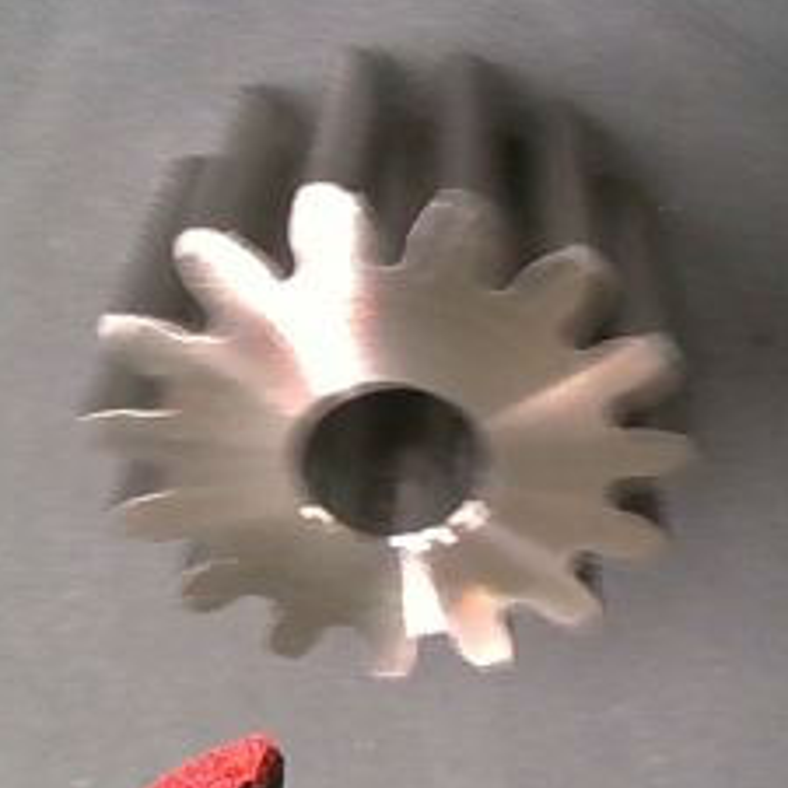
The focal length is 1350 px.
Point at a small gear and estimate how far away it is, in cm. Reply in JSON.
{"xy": [390, 439], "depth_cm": 11.4}
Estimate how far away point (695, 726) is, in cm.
17.0
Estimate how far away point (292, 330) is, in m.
0.098
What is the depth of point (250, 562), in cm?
11.0
